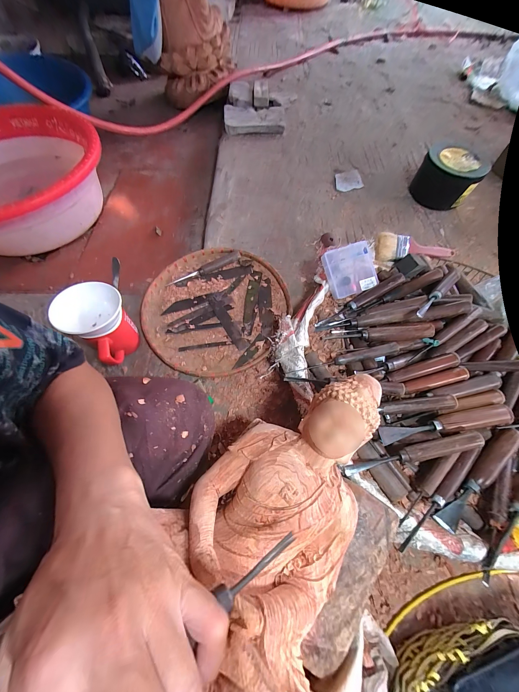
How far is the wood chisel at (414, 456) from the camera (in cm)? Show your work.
Edges: (343, 472), (484, 438)
Actual size across the line of sight: about 18.6 cm
Size in pixels = sqrt((484 - 343)^2 + (472 - 438)^2) = 145 px
Focal length: about 250 px
Depth = focal length * actual size / size in pixels = 250 * 18.6 / 145 = 32.1 cm
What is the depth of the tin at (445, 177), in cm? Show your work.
Edges: (467, 149), (425, 208)
Actual size across the line of sight: about 18.3 cm
Size in pixels = sqrt((467 - 425)^2 + (208 - 149)^2) = 72 px
Depth = focal length * actual size / size in pixels = 250 * 18.3 / 72 = 63.5 cm
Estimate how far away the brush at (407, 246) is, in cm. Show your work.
Edges: (374, 250), (453, 250)
Actual size across the line of sight: about 15.1 cm
Size in pixels = 453 - 374 = 79 px
Depth = focal length * actual size / size in pixels = 250 * 15.1 / 79 = 47.8 cm
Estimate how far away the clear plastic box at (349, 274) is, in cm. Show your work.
Edges: (323, 270), (373, 256)
Actual size across the line of sight: about 9.6 cm
Size in pixels = sqrt((373 - 323)^2 + (270 - 256)^2) = 52 px
Depth = focal length * actual size / size in pixels = 250 * 9.6 / 52 = 46.2 cm
